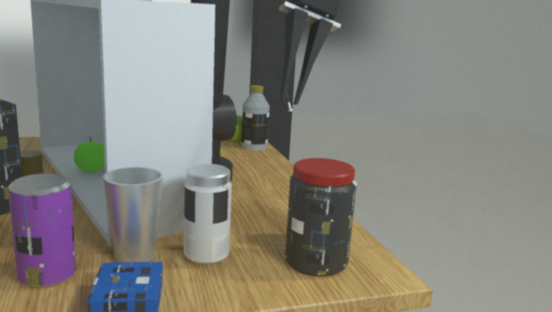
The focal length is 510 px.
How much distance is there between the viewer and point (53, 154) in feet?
3.47

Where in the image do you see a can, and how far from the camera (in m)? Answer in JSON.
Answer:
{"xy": [43, 229], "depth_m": 0.575}

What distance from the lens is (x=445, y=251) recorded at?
2641 mm

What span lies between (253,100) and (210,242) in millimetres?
598

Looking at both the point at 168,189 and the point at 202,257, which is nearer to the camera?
the point at 202,257

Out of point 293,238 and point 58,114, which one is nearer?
point 293,238

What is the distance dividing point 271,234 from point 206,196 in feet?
0.57

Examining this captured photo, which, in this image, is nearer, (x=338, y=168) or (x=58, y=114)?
(x=338, y=168)

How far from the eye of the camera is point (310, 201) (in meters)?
0.63

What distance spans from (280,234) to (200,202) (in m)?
0.18

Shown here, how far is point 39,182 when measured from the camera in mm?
586

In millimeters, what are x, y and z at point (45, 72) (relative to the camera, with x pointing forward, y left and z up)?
(1062, 479, 174)

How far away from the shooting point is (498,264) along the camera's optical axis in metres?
2.54

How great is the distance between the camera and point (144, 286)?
55.8 cm

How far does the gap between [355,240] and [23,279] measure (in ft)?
1.48

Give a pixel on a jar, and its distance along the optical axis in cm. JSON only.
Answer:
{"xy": [320, 216], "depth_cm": 62.9}

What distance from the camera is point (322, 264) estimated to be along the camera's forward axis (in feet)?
2.12

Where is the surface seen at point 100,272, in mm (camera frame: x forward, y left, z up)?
(581, 200, -133)

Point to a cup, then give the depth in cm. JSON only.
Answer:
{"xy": [133, 211], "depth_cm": 62.9}

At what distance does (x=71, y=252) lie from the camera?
611mm
